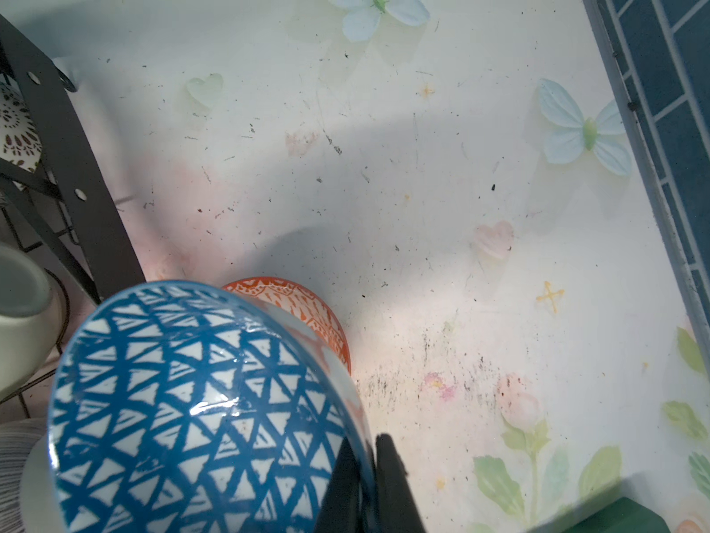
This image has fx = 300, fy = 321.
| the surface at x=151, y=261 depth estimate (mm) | 263 |
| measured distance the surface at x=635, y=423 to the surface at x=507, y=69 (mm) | 323 |
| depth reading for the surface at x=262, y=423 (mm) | 134 |
